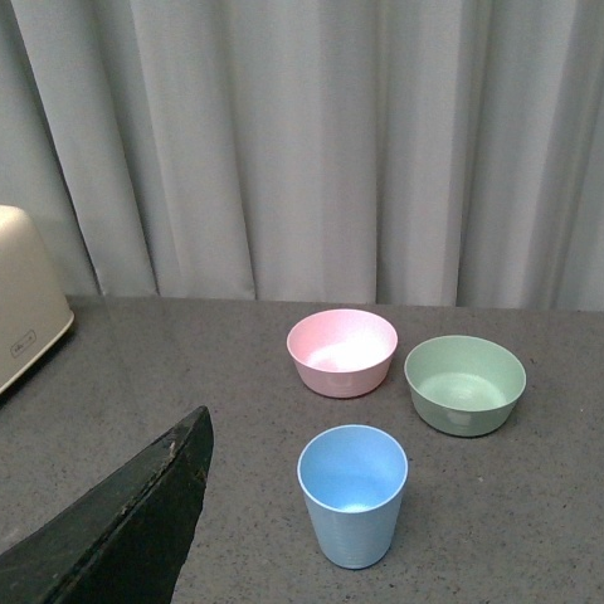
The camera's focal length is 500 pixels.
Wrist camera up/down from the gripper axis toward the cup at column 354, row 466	down
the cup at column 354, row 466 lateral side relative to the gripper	left
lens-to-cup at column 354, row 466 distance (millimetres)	400
